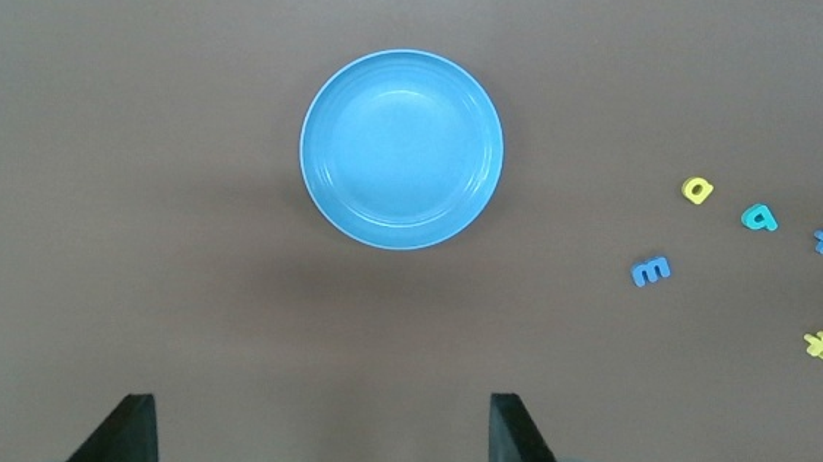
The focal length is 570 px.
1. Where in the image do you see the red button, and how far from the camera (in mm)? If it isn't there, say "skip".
skip
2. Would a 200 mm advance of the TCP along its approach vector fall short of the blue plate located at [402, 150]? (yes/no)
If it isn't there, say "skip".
yes
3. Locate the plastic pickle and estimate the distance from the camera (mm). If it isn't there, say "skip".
skip
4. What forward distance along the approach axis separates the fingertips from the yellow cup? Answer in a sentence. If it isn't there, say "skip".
skip
